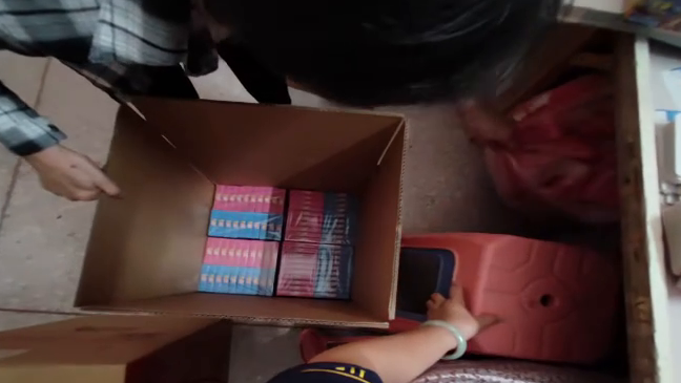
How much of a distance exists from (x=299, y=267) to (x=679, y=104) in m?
0.767

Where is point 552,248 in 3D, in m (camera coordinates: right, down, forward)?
(0.362, 0.131, 0.575)

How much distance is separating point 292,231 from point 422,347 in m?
0.585

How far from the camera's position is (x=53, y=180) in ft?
1.408

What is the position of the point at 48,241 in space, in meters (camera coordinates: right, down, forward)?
(-0.971, 0.217, 1.046)

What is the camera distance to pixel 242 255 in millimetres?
874

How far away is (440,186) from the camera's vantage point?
1.178 metres

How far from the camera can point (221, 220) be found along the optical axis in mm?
903

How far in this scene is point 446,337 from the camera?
15.92 inches

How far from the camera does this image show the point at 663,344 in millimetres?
302

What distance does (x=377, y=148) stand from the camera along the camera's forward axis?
672 millimetres

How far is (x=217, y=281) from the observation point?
0.844 m

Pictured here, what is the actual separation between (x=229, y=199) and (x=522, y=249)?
720 millimetres

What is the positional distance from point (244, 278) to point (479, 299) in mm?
597

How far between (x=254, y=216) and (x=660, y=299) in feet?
2.641

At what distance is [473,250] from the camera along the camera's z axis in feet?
1.834

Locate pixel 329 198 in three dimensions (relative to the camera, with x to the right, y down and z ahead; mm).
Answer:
(-33, 30, 982)

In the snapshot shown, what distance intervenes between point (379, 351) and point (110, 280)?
421 mm
